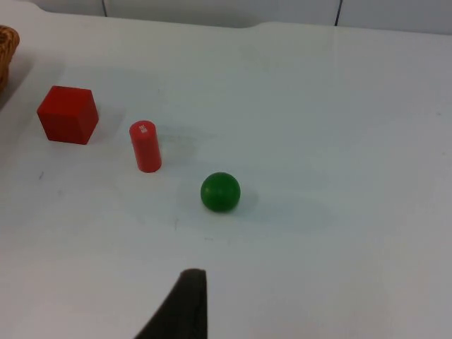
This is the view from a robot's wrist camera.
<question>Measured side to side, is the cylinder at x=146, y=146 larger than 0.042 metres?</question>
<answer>no</answer>
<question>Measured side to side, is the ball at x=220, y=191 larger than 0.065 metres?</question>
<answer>no</answer>
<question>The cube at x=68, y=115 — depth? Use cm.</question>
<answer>50.4 centimetres</answer>
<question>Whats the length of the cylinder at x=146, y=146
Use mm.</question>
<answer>65 millimetres</answer>
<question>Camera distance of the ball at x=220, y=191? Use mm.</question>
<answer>451 millimetres</answer>
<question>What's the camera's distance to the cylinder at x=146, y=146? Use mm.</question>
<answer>477 millimetres</answer>
